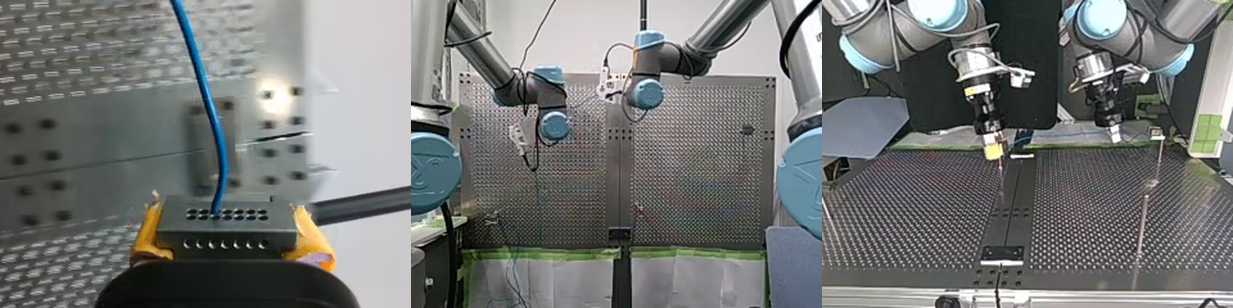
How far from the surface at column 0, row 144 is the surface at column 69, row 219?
about 9.5 cm

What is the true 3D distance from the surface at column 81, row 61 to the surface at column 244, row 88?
about 15.6 cm

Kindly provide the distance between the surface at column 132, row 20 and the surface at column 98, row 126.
about 10.4 cm

